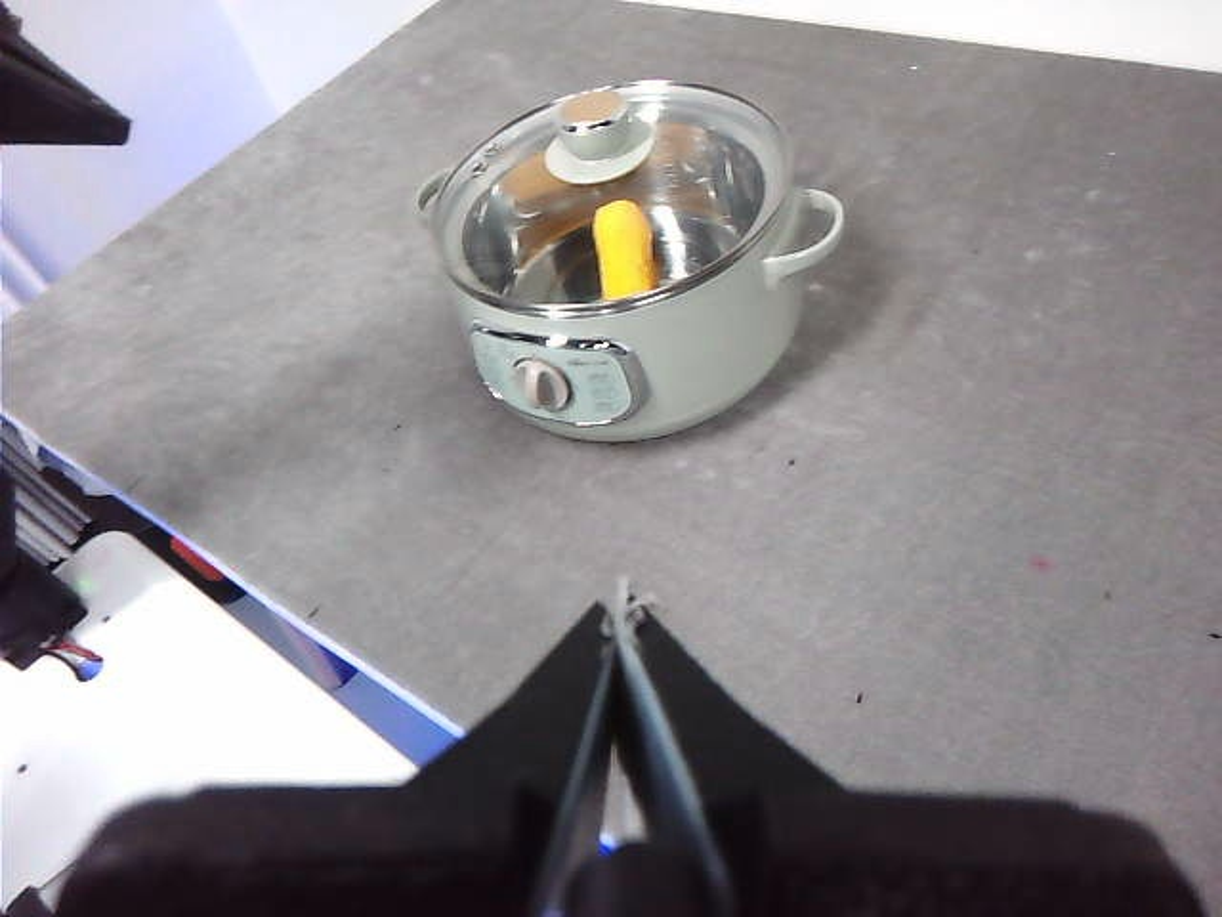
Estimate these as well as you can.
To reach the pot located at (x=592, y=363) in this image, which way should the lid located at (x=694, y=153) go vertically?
Down
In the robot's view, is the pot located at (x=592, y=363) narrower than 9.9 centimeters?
No
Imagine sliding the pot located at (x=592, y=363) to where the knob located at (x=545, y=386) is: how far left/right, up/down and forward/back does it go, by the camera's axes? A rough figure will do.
Left by 3 centimeters, down by 1 centimeter, forward by 2 centimeters
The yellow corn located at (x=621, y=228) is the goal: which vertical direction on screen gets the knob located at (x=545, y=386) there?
Up
